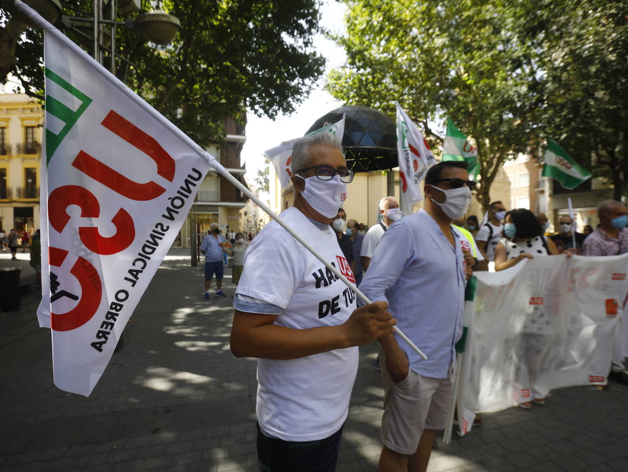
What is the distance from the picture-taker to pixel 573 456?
3.02 meters

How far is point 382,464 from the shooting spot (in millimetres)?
2269

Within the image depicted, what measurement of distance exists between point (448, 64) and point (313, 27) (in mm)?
6663

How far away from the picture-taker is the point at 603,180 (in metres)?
22.0

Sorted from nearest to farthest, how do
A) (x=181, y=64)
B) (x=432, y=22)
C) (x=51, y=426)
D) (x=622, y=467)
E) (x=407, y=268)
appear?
(x=407, y=268) < (x=622, y=467) < (x=51, y=426) < (x=181, y=64) < (x=432, y=22)

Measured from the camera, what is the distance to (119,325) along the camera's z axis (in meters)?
1.42

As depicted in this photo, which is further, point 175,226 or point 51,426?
point 51,426

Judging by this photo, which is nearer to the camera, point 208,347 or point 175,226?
point 175,226

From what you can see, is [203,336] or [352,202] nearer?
[203,336]

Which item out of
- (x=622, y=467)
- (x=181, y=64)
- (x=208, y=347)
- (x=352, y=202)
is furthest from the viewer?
(x=352, y=202)

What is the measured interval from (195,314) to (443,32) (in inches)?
560

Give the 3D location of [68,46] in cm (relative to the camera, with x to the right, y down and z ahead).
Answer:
(-86, -67, 133)

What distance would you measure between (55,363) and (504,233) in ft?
14.4

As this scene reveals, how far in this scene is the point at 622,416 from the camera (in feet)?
11.9

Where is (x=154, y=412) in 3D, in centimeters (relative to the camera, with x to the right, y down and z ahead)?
(-160, 177, 380)

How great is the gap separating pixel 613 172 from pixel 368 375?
13939 mm

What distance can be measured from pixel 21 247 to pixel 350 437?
37.9m

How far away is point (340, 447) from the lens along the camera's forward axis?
321cm

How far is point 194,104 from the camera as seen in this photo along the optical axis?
606 inches

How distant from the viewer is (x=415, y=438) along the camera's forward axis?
2186mm

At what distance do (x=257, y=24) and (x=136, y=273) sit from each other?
41.4ft

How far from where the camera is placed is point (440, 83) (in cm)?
1684

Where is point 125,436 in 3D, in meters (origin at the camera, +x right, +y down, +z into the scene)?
(-1.67, 1.77, 3.35)
